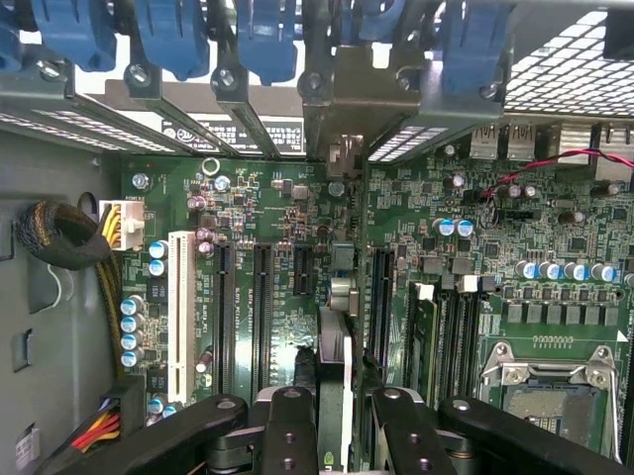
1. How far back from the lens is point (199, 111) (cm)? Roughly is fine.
about 11cm
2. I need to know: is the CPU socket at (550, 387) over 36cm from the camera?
no
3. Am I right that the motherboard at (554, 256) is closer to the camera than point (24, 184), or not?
no
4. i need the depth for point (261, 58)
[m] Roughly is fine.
about 0.08m
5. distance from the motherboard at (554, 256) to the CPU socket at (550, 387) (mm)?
about 71mm
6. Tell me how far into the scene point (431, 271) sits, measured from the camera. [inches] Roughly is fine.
about 8in
